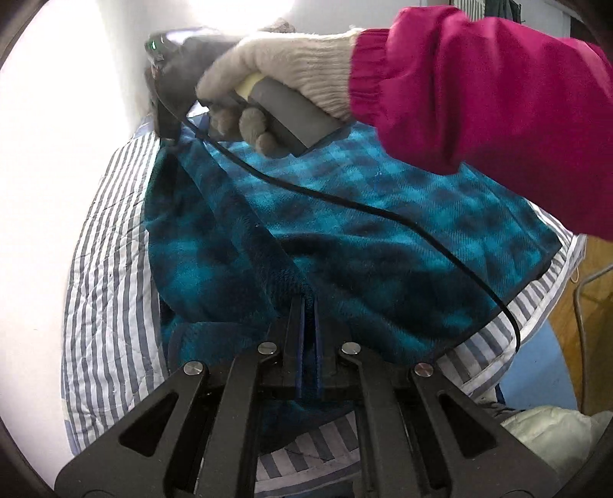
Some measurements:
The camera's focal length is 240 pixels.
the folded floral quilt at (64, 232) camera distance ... Not in frame.
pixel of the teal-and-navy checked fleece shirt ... (345, 236)
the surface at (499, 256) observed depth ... 20 cm.
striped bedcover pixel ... (110, 269)
